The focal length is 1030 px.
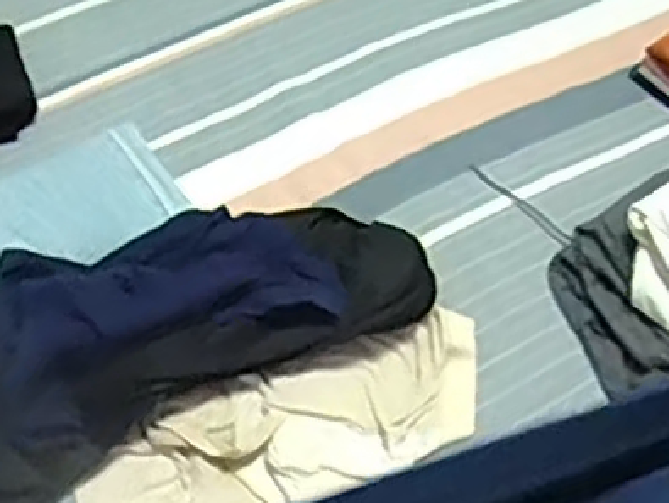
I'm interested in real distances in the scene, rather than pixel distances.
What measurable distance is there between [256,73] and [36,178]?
0.42 m

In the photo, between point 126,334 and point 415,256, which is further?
point 415,256

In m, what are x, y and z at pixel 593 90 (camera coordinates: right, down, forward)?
(0.323, -0.203, 1.332)

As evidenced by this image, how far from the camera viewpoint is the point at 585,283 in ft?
3.56

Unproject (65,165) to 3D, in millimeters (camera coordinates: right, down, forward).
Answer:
(-281, -90, 1056)

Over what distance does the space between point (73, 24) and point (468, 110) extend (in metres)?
0.52

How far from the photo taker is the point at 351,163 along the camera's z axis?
1.20 m

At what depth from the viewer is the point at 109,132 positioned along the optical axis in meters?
1.10

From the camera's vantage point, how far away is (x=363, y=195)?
1.13 m

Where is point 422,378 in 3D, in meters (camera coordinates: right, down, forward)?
(0.082, 0.120, 1.015)

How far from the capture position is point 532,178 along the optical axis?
1173mm

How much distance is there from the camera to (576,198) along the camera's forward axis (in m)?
1.17

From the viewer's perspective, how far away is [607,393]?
1.04m

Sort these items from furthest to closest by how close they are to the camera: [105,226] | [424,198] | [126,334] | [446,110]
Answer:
[446,110], [424,198], [105,226], [126,334]

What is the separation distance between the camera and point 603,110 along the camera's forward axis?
51.28 inches

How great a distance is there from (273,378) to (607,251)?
0.37 metres

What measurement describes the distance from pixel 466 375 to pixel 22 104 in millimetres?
589

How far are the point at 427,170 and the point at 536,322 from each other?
0.22 m

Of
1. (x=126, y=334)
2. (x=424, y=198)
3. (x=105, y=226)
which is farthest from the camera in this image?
(x=424, y=198)

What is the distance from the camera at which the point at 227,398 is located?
965 millimetres

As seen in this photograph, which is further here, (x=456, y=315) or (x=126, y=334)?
(x=456, y=315)

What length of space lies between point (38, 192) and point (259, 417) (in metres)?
0.33
